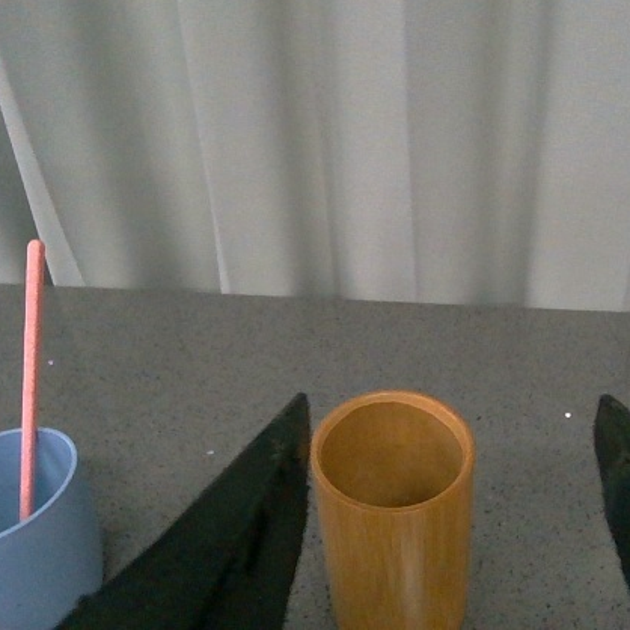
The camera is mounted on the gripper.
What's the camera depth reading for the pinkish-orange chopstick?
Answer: 0.330 m
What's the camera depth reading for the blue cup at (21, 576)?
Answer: 0.300 m
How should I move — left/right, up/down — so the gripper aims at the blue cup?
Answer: Left 0.195 m; down 0.212 m
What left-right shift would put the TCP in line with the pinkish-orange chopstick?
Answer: Left 0.207 m
